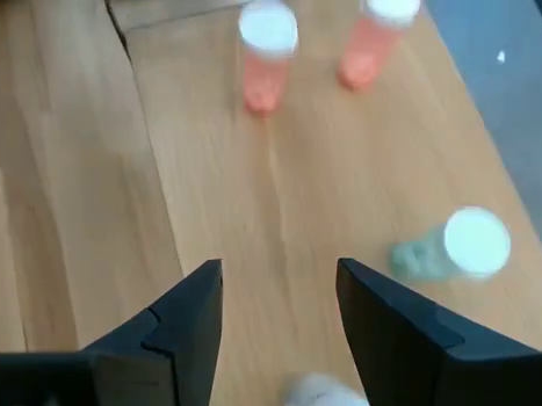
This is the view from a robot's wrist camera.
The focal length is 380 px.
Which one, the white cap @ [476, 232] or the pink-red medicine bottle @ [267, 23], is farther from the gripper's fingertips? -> The pink-red medicine bottle.
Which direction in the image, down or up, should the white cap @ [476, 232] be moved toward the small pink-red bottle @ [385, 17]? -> Up.
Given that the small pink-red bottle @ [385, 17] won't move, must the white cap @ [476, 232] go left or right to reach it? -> Left.
